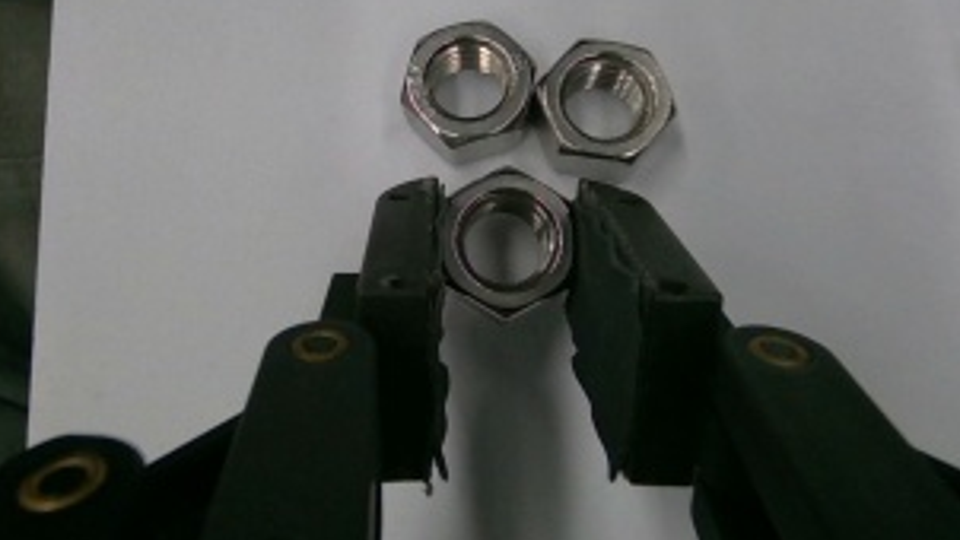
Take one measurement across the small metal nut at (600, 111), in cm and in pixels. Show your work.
Actual size ≈ 2.2 cm
Endpoints: (541, 111), (672, 111)
Apparent size = 672 − 541 = 131 px
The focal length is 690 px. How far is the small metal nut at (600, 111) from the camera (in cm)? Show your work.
Depth = focal length × actual size ÷ apparent size = 690 × 2.2 ÷ 131 = 11.6 cm
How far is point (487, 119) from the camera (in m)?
0.100
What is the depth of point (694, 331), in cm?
6.9
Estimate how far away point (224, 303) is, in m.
0.121
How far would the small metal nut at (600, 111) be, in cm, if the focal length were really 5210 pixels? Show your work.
Depth = focal length × actual size ÷ apparent size = 5210 × 2.2 ÷ 131 = 87.5 cm
